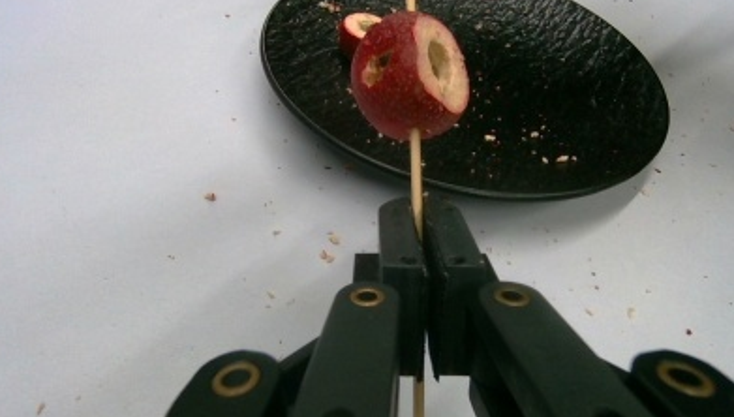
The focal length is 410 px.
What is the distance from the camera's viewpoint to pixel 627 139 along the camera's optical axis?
0.184 metres

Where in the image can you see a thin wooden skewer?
(412, 166)

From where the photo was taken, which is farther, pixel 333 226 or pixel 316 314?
pixel 333 226

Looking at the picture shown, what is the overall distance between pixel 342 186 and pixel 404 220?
0.086m

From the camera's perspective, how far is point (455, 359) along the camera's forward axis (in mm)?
77

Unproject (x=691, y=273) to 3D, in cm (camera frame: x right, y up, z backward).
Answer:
(13.4, -2.7, -16.4)

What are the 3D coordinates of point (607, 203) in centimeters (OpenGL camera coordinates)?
(11.0, 0.2, -18.4)

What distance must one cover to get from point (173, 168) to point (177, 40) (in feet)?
0.327

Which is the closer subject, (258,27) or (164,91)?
(164,91)

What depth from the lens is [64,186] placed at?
0.162 m

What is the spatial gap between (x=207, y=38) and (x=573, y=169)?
206 millimetres

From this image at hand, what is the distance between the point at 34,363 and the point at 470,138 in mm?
178

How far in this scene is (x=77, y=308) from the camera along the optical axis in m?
0.133

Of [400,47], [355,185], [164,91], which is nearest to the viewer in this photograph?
[400,47]

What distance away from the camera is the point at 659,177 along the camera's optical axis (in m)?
0.198

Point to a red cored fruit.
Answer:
(408, 74)

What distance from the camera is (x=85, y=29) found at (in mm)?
229

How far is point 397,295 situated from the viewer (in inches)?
2.79

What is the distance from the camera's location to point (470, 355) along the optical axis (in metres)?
0.075
